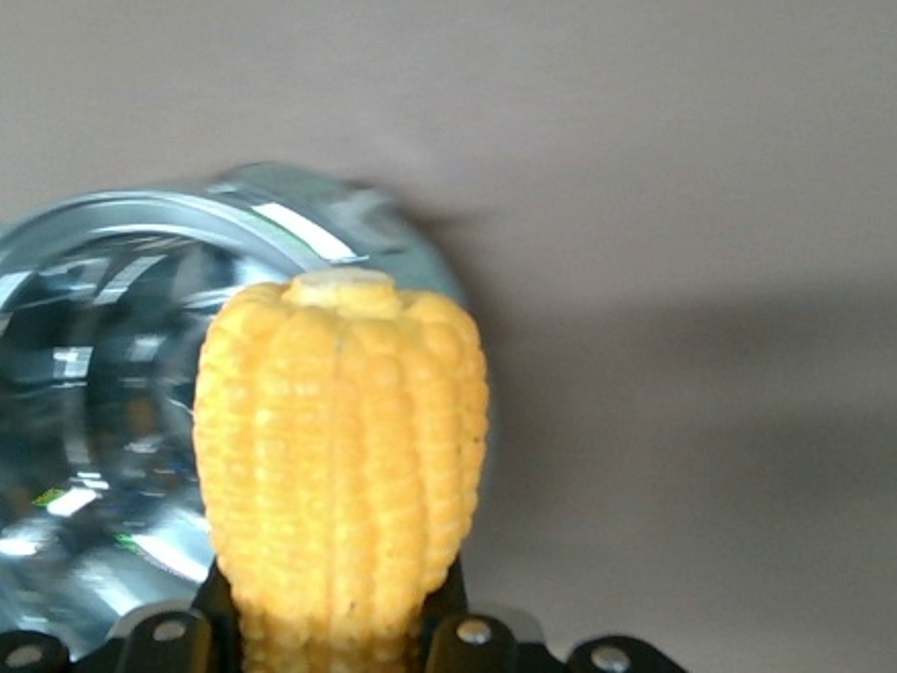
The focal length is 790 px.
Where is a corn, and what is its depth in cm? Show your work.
Position in the image: (341, 392)
Endpoints: (208, 520), (469, 520)
Span in the image = 469 - 208 = 261 px
Physical span ≈ 4.2 cm
Depth = focal length · physical span / span in the image = 790 · 4.2 / 261 = 12.7 cm
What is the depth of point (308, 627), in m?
0.123
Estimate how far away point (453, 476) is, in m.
0.126
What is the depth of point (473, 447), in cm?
13.0
